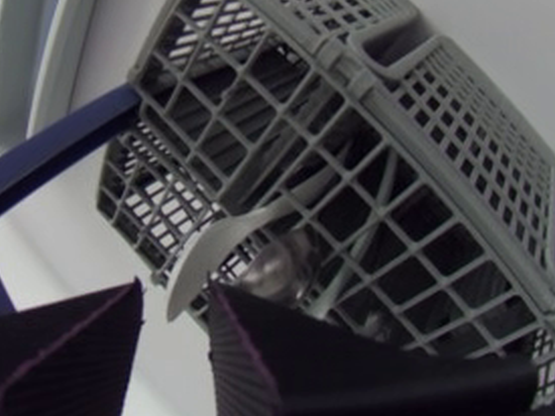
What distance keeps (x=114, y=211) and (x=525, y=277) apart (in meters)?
0.181

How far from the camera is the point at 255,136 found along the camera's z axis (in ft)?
0.489

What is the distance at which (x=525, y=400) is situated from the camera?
0.045 meters

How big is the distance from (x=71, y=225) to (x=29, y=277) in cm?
18.7

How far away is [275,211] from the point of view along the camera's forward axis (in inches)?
5.87

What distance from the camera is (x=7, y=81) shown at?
392mm

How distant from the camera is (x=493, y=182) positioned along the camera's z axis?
0.136 m

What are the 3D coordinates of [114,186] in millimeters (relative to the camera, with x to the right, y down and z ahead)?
(-76, -9, 204)

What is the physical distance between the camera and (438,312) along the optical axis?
0.472 ft

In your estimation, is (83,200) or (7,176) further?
(83,200)

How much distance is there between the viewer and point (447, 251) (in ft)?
0.442

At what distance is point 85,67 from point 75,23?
6.3 centimetres

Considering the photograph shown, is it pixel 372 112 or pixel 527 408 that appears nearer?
pixel 527 408

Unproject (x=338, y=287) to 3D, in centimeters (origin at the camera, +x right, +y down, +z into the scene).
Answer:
(2.0, 2.6, 14.8)

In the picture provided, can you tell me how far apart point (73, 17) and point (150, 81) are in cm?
19.7

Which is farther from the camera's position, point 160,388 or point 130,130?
point 160,388

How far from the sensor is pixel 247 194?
0.534 ft
